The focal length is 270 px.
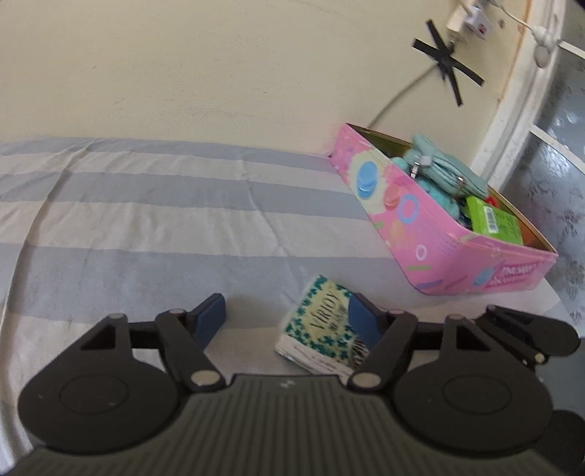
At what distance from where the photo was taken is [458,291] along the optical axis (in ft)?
0.73

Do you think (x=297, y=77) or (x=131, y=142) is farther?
(x=297, y=77)

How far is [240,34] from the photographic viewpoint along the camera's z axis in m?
0.29

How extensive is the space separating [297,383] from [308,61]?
0.40 meters

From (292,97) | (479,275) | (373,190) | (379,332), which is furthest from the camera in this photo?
(292,97)

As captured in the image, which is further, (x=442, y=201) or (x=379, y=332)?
(x=442, y=201)

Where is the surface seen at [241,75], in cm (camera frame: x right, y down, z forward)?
(-6.1, -22.1, 32.8)

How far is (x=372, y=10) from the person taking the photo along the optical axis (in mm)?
292

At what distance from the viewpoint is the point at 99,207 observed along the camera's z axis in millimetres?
198

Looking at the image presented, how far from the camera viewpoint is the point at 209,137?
376 mm

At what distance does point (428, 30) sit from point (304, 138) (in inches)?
12.27

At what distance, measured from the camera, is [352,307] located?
0.14 meters

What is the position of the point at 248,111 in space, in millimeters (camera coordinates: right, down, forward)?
(-54, -182, 367)

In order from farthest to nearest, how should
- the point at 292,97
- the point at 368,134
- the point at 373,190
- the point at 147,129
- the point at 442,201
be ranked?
the point at 368,134 > the point at 292,97 > the point at 147,129 > the point at 373,190 > the point at 442,201

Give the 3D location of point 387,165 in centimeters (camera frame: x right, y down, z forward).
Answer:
(11.1, -7.7, 27.7)

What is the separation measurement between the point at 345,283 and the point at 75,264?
20.1cm

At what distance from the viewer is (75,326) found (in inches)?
4.56

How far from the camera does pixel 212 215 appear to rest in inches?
9.10

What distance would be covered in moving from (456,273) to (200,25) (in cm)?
40.5

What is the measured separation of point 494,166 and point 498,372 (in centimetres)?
72.1

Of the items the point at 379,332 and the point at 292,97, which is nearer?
the point at 379,332

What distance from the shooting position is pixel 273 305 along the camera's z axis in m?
0.17

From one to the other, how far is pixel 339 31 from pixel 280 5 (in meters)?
0.10
